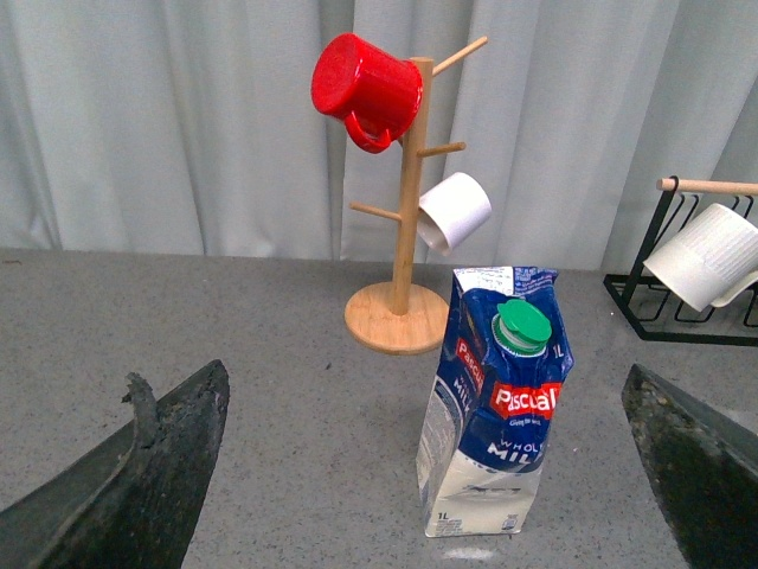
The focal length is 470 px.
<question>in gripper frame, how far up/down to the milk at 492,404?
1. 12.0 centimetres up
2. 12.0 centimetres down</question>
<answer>2.</answer>
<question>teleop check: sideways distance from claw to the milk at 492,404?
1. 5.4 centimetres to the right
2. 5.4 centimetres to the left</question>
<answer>1.</answer>
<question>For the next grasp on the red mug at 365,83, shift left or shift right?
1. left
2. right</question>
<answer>1.</answer>
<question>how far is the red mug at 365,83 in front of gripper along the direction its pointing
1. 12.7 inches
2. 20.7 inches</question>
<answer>1.</answer>
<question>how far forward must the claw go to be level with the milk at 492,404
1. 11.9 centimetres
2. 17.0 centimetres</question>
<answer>1.</answer>
